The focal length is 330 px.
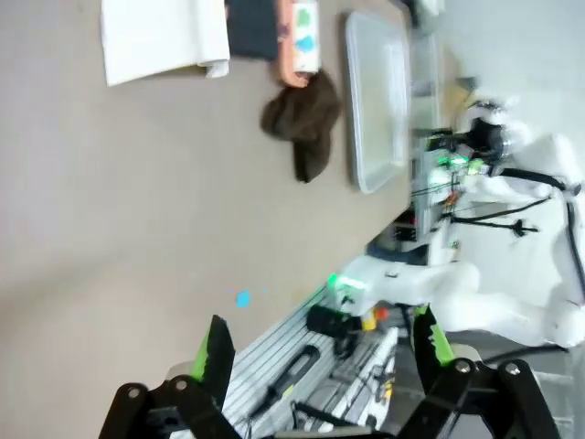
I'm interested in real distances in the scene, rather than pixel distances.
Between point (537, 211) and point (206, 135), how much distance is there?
3.774 m

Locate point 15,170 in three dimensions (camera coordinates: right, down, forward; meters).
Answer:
(-0.217, -0.050, 0.183)

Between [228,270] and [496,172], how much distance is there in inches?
20.32

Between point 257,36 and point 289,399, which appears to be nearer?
point 257,36

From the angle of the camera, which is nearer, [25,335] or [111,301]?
[25,335]

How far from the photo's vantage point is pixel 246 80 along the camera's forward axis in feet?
1.216

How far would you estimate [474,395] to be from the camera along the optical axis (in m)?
0.085

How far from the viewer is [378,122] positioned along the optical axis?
71.0cm

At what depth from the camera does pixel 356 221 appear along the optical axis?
2.262 ft

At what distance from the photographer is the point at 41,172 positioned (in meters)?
0.202

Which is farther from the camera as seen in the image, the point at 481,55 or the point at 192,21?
the point at 481,55

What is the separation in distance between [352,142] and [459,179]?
1.634 m

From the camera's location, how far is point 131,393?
87mm

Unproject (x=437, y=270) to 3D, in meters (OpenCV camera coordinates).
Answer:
(0.392, 0.096, 0.877)

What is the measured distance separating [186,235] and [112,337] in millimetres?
133

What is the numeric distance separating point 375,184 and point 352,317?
449mm

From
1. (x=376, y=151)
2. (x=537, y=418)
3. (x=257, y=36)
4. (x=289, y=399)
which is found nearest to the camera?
(x=537, y=418)

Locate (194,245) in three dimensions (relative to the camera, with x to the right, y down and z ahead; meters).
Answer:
(-0.115, 0.010, 0.349)

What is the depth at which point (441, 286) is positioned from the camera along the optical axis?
817 millimetres

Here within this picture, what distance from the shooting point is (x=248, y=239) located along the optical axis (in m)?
0.422

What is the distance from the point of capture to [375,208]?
2.521ft

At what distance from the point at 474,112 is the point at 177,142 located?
519mm

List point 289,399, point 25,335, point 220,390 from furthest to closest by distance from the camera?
1. point 289,399
2. point 25,335
3. point 220,390
